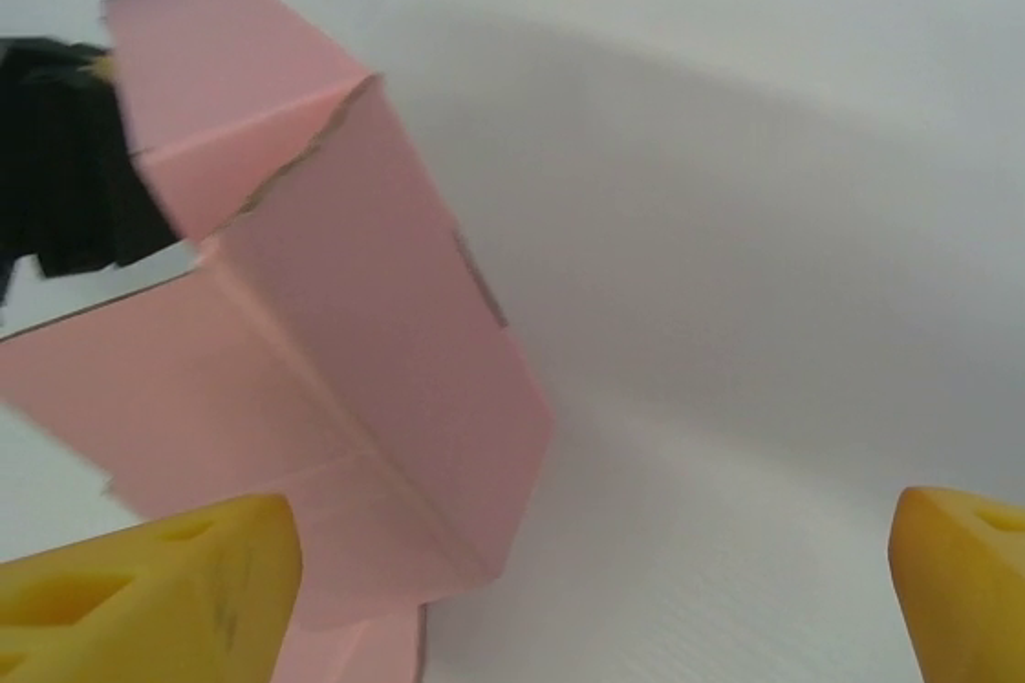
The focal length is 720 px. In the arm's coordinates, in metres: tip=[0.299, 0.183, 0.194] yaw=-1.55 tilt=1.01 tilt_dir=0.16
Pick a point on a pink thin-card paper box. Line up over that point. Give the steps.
Pink thin-card paper box: pixel (332, 365)
Going straight down, the gripper lands at: (716, 619)
Gap right in the image ≈ -0.044 m
Gap up in the image ≈ 0.028 m
Image right, in the arm's axes = (cos(yaw), sin(yaw)) = (cos(-1.55), sin(-1.55)) = (0.021, -1.000)
Image up, in the arm's axes = (-sin(yaw), cos(yaw)) = (1.000, 0.021)
Move = gap right × image right + gap up × image up = -0.044 × (0.021, -1.000) + 0.028 × (1.000, 0.021) = (0.027, 0.045) m
New position = tip + move = (0.299, 0.183) + (0.027, 0.045) = (0.326, 0.228) m
Length of the move = √(0.027² + 0.045²) = 0.052 m
Lined up before moving (within 0.02 m)? 0.052 ≥ 0.02, so no
